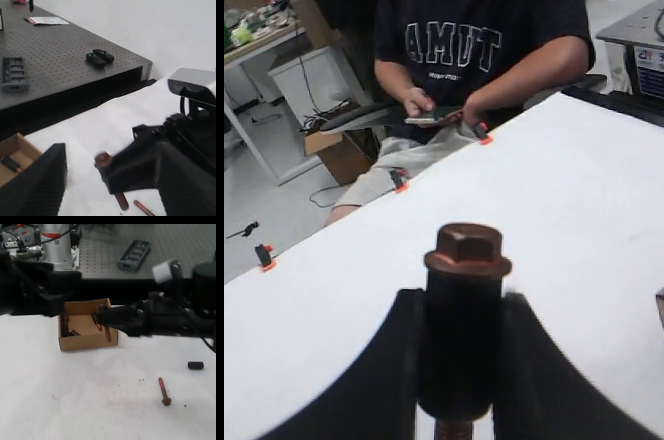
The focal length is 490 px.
| lens-to-point at (551, 400) distance | 0.07 m |
| distance from the black sleeve at (457, 348) to the point at (242, 255) | 2.26 m |
| farther object (the black sleeve at (457, 348) | the point at (616, 222)) | the point at (616, 222) |
| depth reading for the point at (242, 255) | 2.19 m |
| depth to the point at (557, 430) | 0.07 m |
| the point at (226, 258)/the point at (234, 184) farther from lens | the point at (234, 184) |
| the point at (285, 199) depth from viewpoint | 2.50 m |
| spatial distance the point at (226, 258) to the point at (551, 400) | 2.38 m |
